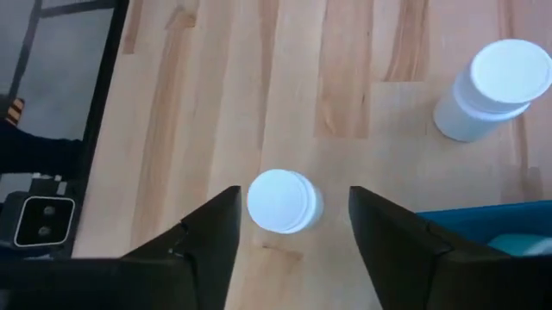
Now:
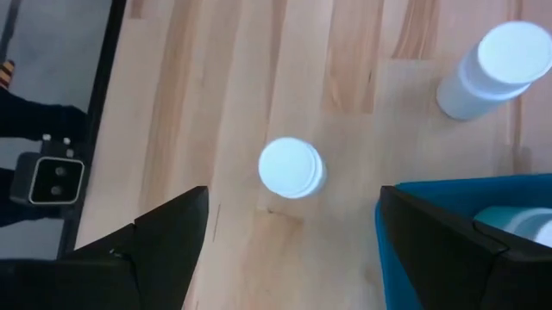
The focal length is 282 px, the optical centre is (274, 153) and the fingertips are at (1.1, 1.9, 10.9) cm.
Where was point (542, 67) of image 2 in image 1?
[540, 85]
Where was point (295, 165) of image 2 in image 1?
[286, 198]
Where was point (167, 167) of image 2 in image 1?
[159, 203]
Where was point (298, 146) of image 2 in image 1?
[288, 178]
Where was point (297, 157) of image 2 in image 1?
[288, 189]
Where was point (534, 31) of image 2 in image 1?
[528, 48]
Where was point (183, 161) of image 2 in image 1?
[174, 196]
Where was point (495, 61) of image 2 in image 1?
[490, 81]
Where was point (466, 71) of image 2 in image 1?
[461, 91]
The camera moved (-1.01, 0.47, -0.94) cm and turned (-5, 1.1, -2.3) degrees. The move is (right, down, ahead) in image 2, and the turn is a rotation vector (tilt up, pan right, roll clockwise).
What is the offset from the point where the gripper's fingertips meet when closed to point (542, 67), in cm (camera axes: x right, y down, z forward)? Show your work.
Same point in image 1: (540, 85)
Lens distortion: small
Corrected for the turn = (540, 85) rotated by (5, -1.1, 2.3) degrees = (539, 71)
Shift in y = 71 − 67 = 4 px, too small to triangulate
Depth by eye ≈ 14.5 cm
Right of the camera ≈ 14.0 cm
Down from the camera ≈ -4.5 cm
Offset = (right, down, depth) − fingertips = (14.0, -4.5, 14.5) − (1.1, 1.9, 10.9) = (12.9, -6.4, 3.6) cm
Between the fingers? no
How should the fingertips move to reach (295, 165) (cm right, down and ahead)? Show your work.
Same point in image 1: (286, 198)
Lens distortion: small
Corrected for the turn = (286, 198) rotated by (5, -1.1, 2.3) degrees = (279, 173)
Shift in x = 279 − 295 = -16 px
Pixels from centre = 279 − 274 = 5 px
Depth = (focal length × move right − pixels from centre × move ahead) ÷ shift = (282 × (-1.01) − 5 × (-0.94)) ÷ (-16) = (-284.82 − (-4.7)) ÷ (-16) = -280.12 ÷ (-16) = 17.5 cm
Right of the camera = (x − centre x) × depth ÷ focal length = (295 − 274) × 17.5 ÷ 282 = 1.3 cm
Down from the camera = (y − centre y) × depth ÷ focal length = (165 − 153) × 17.5 ÷ 282 = 0.7 cm
Offset = (right, down, depth) − fingertips = (1.3, 0.7, 17.5) − (1.1, 1.9, 10.9) = (0.2, -1.2, 6.6) cm
Between the fingers? no
